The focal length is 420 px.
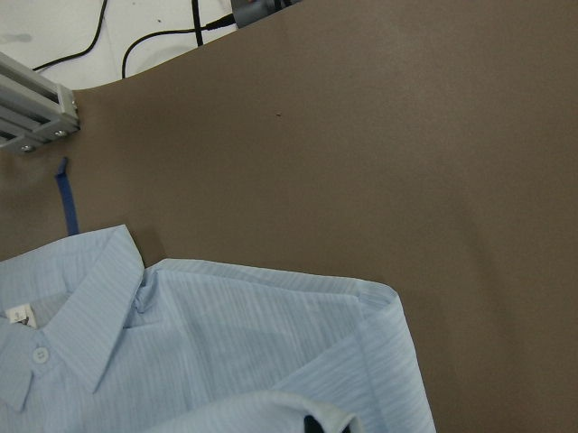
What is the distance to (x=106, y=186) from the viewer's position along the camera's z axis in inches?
13.04

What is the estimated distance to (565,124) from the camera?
26.1 centimetres

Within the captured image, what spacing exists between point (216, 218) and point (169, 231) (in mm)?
39

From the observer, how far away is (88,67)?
48.6 centimetres

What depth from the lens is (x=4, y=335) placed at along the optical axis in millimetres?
330

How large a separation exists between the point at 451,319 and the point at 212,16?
1.259ft

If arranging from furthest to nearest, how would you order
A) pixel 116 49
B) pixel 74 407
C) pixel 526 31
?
pixel 116 49 > pixel 74 407 > pixel 526 31

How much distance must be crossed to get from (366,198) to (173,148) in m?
0.152

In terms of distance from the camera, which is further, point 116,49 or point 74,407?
point 116,49

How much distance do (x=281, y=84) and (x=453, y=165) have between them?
136 mm

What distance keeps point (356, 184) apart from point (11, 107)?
24.9 cm

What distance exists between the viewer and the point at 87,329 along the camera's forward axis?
313mm

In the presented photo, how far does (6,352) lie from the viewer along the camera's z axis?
32.7 centimetres

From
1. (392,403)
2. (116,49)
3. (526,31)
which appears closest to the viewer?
(392,403)

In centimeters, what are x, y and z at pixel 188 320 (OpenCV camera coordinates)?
(-7.2, 7.5, 29.7)

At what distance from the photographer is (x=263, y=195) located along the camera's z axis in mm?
301

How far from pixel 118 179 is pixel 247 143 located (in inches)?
4.29

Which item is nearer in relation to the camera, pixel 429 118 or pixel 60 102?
pixel 429 118

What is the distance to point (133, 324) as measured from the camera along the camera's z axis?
30.7 cm

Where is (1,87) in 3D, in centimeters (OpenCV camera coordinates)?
(-18.7, -8.3, 26.9)

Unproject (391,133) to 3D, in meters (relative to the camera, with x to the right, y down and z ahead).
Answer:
(0.069, -0.056, 0.286)

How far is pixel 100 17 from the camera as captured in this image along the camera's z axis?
1.613 ft

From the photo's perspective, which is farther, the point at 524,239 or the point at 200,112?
the point at 200,112
